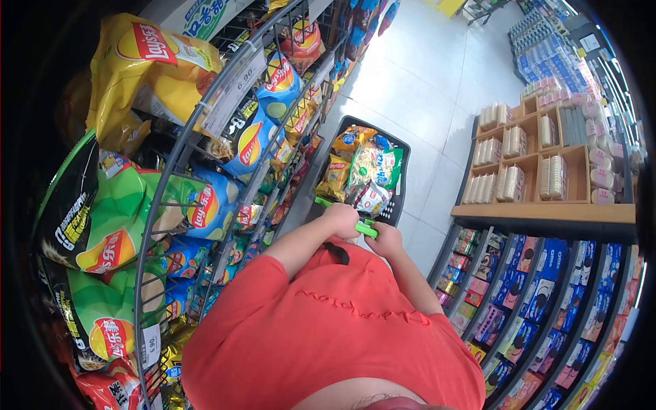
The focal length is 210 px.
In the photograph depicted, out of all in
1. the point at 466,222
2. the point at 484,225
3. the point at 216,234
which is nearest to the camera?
the point at 216,234

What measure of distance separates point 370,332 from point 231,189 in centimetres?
36.3

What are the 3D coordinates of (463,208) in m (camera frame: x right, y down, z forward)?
(1.001, 0.000, 1.393)

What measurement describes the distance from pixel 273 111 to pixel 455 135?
1741 mm

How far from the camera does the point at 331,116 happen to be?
4.552 feet

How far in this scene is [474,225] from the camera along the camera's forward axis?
50.62 inches

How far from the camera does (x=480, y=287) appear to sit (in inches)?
39.69

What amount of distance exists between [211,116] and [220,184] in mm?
242

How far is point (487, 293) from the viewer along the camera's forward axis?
0.944m

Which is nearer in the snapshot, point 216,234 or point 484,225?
point 216,234

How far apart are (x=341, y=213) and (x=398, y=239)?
0.188 metres

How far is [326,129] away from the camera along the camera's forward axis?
4.487 feet

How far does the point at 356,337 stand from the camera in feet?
0.731

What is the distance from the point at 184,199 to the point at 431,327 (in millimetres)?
387

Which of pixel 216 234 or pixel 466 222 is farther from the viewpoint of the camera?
pixel 466 222

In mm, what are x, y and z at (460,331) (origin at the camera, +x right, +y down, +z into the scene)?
(809, 780, 983)

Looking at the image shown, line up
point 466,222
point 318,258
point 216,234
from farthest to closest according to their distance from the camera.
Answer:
point 466,222 > point 318,258 > point 216,234

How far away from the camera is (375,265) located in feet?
1.498

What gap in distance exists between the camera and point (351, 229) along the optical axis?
0.569 meters

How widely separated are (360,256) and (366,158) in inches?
21.31

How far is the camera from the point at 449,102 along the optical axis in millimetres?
1548

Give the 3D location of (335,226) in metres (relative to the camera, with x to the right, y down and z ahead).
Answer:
(0.008, 0.044, 0.533)
